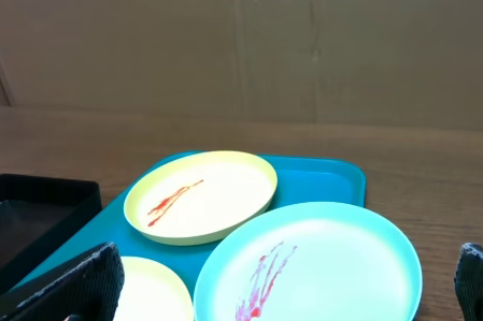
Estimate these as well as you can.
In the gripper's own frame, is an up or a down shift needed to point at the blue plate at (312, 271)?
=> Down.
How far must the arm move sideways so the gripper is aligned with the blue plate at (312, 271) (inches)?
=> Right 0.9 inches.
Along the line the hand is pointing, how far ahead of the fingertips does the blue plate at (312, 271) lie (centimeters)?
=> About 17.0 centimeters.
